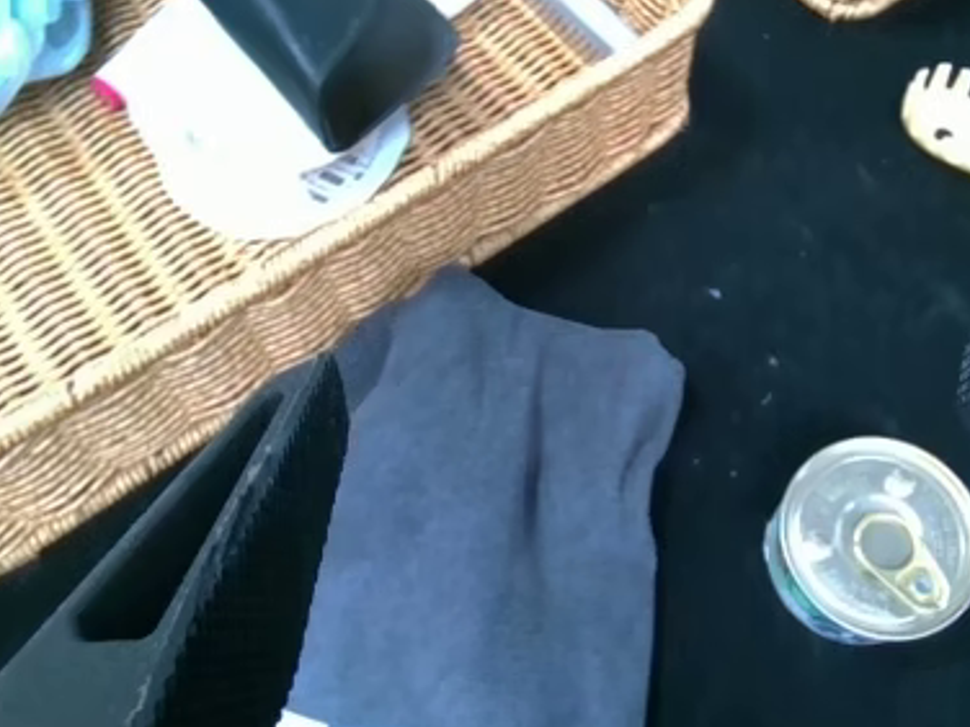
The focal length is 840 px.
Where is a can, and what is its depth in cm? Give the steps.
Location: (873, 545)
Endpoints: (874, 439), (874, 643)
Span in the image = 643 - 439 = 204 px
Physical span ~ 6.6 cm
Depth = focal length * physical span / span in the image = 840 * 6.6 / 204 = 27.2 cm
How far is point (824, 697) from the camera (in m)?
0.282
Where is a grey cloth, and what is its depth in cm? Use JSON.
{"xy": [478, 643], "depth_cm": 26.9}
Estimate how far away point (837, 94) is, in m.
0.387
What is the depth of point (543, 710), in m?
0.266
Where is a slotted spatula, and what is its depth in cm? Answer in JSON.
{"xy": [953, 114], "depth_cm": 36.4}
